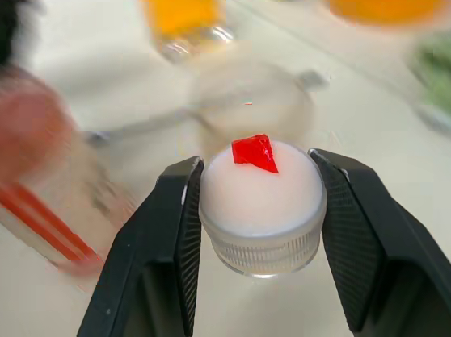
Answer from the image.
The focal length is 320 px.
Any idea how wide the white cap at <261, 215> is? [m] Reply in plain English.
Best guess: 0.033 m.

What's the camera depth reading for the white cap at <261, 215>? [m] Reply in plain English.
Close to 0.076 m.

